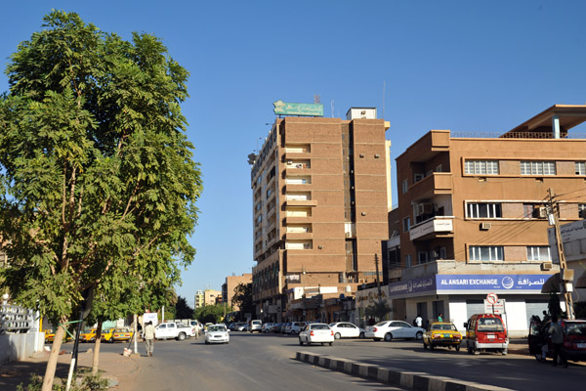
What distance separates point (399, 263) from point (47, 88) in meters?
55.7

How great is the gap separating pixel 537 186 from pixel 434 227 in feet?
31.4

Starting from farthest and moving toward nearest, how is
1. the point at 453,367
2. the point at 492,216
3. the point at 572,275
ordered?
the point at 492,216 → the point at 572,275 → the point at 453,367

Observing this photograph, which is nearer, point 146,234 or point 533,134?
point 146,234

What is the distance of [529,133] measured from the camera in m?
57.7

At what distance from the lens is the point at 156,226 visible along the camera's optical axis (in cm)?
1120

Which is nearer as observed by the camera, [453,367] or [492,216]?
[453,367]

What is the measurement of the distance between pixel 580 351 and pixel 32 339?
23.1 meters

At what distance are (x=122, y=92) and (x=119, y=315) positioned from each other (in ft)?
31.8

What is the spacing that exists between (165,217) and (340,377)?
906 cm

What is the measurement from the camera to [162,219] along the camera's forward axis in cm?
1157

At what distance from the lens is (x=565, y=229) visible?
34.3 meters

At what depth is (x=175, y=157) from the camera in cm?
1163

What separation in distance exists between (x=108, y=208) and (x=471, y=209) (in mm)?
43210

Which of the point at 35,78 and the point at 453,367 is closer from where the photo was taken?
the point at 35,78

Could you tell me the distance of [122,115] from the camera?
1094 cm

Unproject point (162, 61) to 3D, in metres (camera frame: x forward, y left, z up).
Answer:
(11.58, 2.53, 2.61)

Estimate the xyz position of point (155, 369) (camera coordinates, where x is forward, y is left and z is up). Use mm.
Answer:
(23125, 5325, -6766)

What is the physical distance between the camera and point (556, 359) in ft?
69.6

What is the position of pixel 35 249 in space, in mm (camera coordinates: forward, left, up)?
(10305, 4450, -937)

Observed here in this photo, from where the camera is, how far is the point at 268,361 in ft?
85.3

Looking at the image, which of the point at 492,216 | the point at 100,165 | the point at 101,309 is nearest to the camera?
the point at 100,165

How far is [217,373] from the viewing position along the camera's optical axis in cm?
2031
